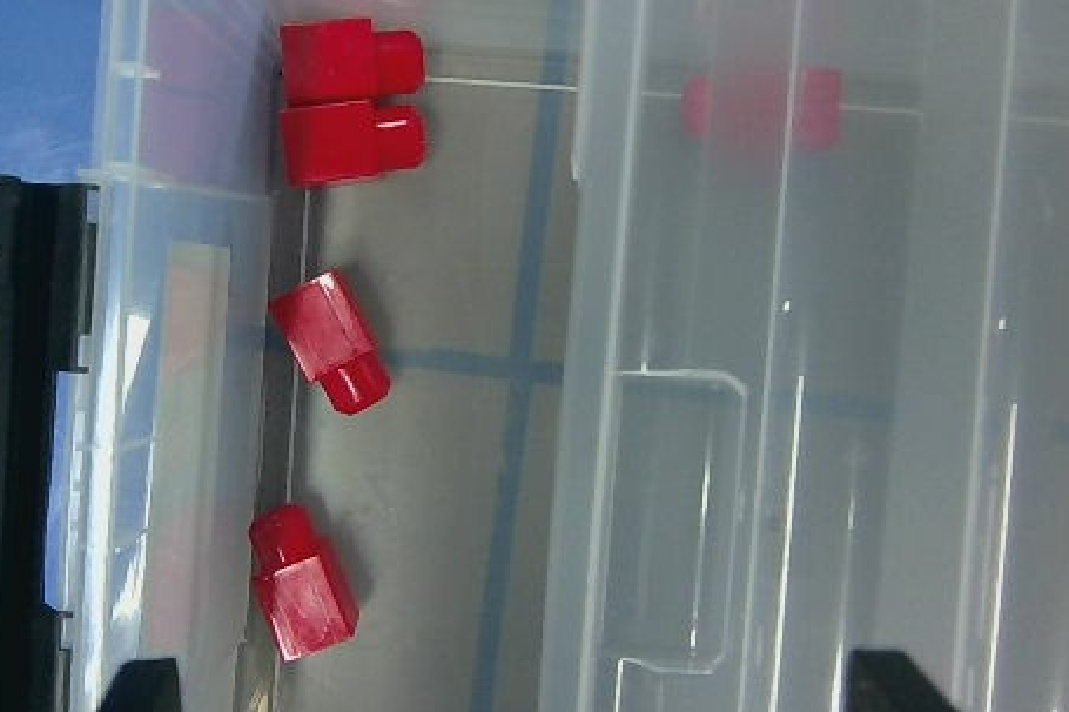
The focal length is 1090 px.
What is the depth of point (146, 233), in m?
0.31
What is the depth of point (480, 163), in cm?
46.7
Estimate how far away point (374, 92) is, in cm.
43.9
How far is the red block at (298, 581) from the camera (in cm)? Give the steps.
Actual size ~ 5.8 cm
Endpoints: (270, 513), (326, 647)
Size in pixels = sqrt((326 - 270)**2 + (647 - 513)**2) = 145 px
Depth = focal length * actual size / size in pixels = 1090 * 5.8 / 145 = 43.6 cm
